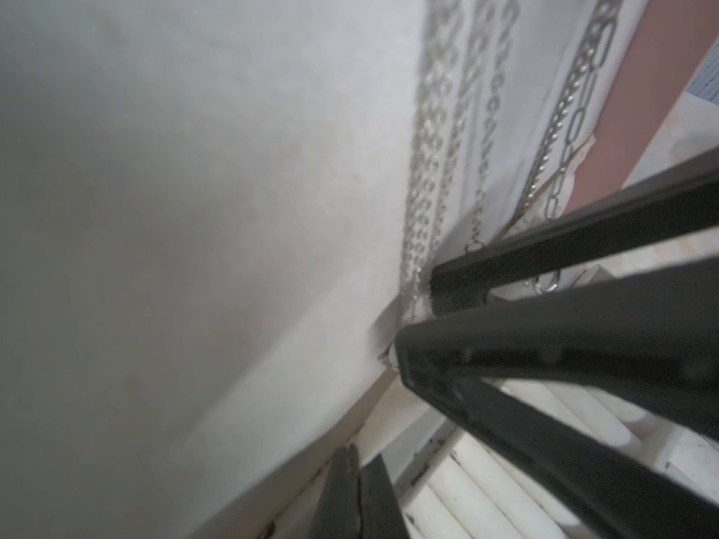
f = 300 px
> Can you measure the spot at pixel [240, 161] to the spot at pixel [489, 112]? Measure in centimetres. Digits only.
6
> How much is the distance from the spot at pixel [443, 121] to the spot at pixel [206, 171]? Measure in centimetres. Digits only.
4
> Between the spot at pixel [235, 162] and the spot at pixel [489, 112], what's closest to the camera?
spot at pixel [235, 162]
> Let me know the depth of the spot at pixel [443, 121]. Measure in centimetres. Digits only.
6
